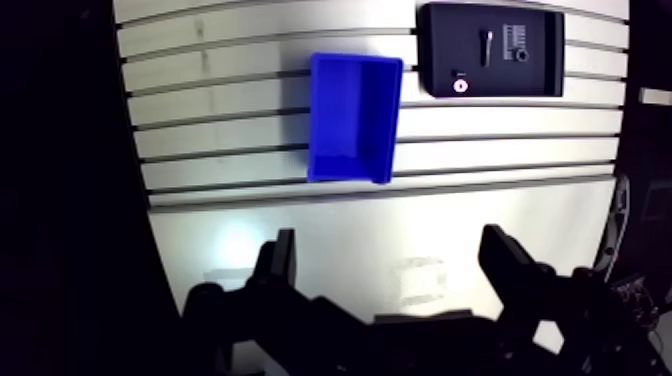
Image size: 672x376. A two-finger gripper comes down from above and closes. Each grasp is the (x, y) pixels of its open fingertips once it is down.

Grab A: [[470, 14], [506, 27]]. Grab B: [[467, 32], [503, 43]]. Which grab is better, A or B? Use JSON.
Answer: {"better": "B", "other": "misses"}

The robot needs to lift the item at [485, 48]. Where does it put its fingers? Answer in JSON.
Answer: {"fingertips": [[472, 46], [497, 49]]}

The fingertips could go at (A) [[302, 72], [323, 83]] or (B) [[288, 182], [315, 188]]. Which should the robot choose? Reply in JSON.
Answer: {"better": "A", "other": "misses"}

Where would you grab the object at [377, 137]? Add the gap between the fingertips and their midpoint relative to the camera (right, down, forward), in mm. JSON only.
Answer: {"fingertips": [[301, 119], [324, 119]], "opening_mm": 28, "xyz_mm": [-10, -88, 459]}

